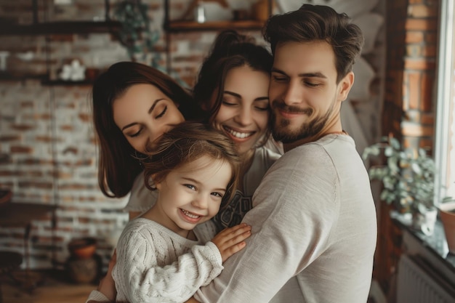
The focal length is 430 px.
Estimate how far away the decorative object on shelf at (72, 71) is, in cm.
424.2
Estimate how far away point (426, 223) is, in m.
2.596
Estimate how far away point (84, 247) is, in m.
4.232
